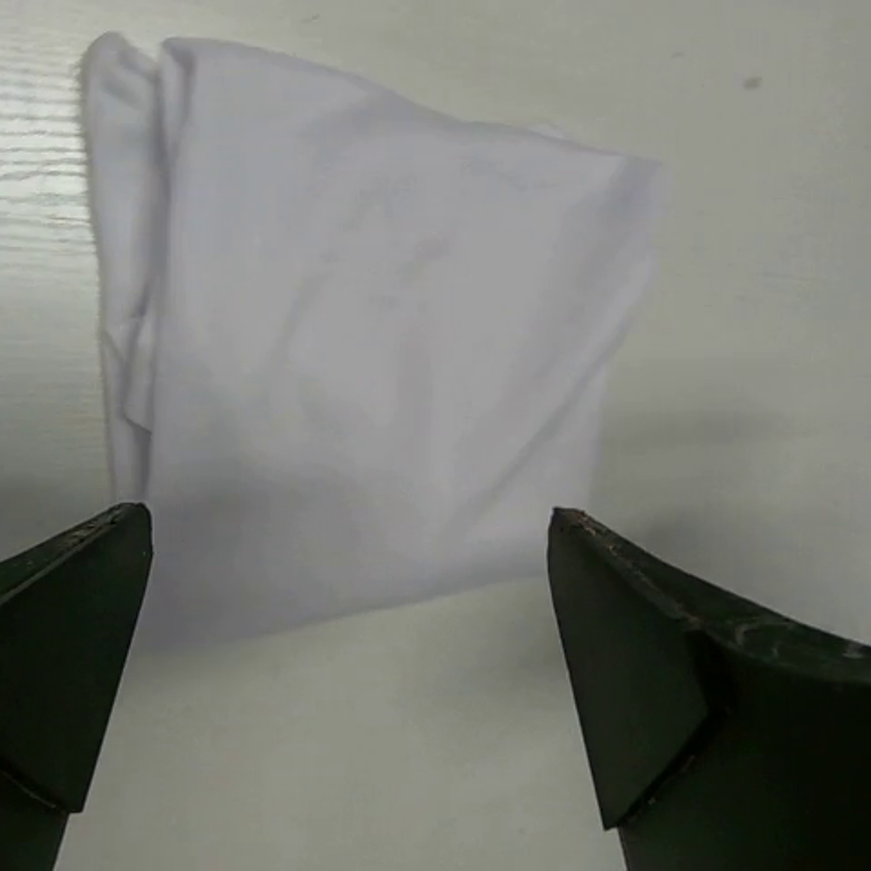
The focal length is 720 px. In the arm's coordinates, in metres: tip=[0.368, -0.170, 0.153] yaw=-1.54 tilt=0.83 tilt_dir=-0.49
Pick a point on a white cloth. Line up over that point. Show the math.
White cloth: pixel (371, 294)
Spot straight below the gripper: (181, 424)
Gap right in the image ≈ 0.080 m
Gap up in the image ≈ 0.049 m
Image right, in the arm's axes = (cos(yaw), sin(yaw)) = (cos(-1.54), sin(-1.54)) = (0.031, -1.000)
Image up, in the arm's axes = (-sin(yaw), cos(yaw)) = (1.000, 0.031)
Move = gap right × image right + gap up × image up = 0.080 × (0.031, -1.000) + 0.049 × (1.000, 0.031) = (0.051, -0.078) m
New position = tip + move = (0.368, -0.170) + (0.051, -0.078) = (0.419, -0.248) m
Length of the move = √(0.051² + (-0.078)²) = 0.093 m
Lined up to begin with (within 0.02 m)? 0.093 ≥ 0.02, so no
